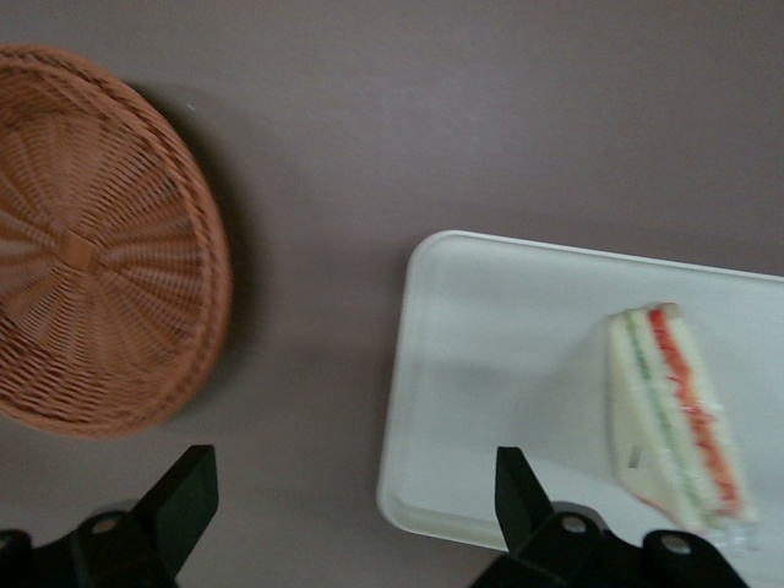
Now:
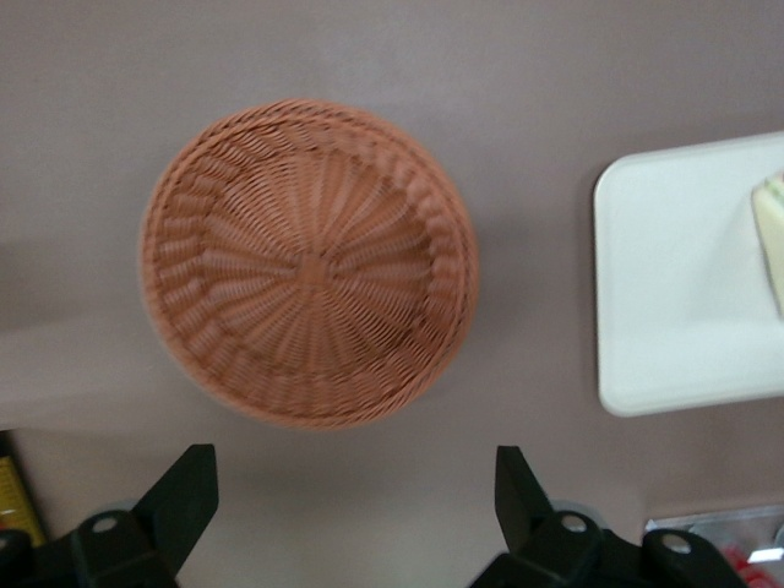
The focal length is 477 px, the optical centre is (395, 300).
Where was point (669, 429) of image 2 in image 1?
[459, 563]
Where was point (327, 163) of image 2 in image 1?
[115, 139]
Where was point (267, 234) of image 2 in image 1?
[40, 197]
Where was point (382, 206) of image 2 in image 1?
[165, 203]
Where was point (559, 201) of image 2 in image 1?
[373, 258]
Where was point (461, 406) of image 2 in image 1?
[226, 454]
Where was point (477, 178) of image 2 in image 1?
[283, 203]
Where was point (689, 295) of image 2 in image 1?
[509, 417]
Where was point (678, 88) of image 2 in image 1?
[540, 165]
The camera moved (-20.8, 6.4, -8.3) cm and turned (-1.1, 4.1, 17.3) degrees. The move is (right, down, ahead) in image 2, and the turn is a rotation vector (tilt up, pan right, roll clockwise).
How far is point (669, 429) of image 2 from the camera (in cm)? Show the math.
Same point in image 1: (459, 563)
Lens distortion: small
Corrected for the turn = (459, 563) rotated by (1.1, -4.1, -17.3) degrees = (497, 523)
Parallax in x = 497 - 669 = -172 px
Pixels from centre = 497 - 395 = 102 px
Depth = (focal length · move right - pixels from centre · move ahead) / parallax = (477 · (-20.8) - 102 · (-8.3)) / (-172) = (-9921.6 - (-846.6)) / (-172) = -9075 / (-172) = 52.8 cm
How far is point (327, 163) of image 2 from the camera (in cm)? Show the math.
Same point in image 1: (115, 139)
Lens distortion: small
Corrected for the turn = (115, 139) rotated by (1.1, -4.1, -17.3) degrees = (26, 222)
Parallax in x = 26 - 327 = -301 px
Pixels from centre = 26 - 395 = -369 px
Depth = (focal length · move right - pixels from centre · move ahead) / parallax = (477 · (-20.8) - (-369) · (-8.3)) / (-301) = (-9921.6 - 3062.7) / (-301) = -12984.3 / (-301) = 43.1 cm
